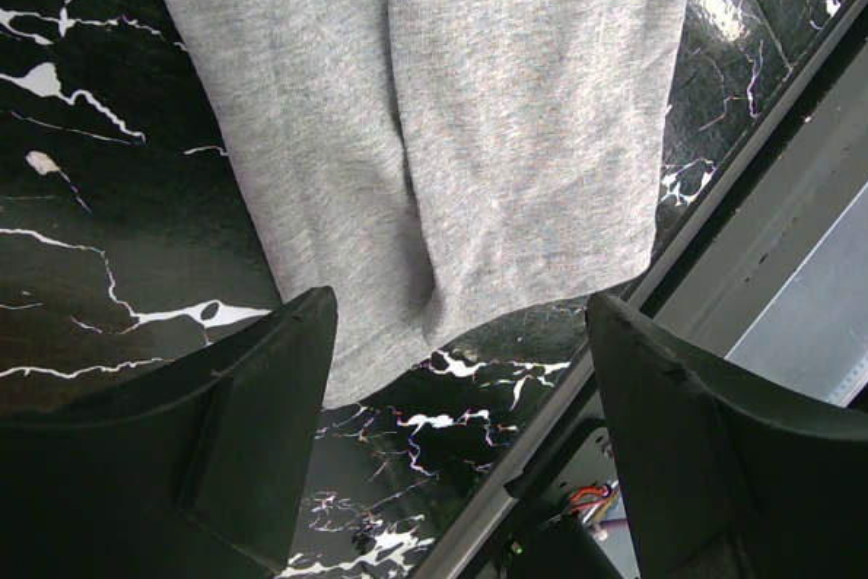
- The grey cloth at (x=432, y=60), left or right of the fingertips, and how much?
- Left 1.0cm
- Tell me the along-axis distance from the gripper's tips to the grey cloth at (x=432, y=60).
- Approx. 7.1cm
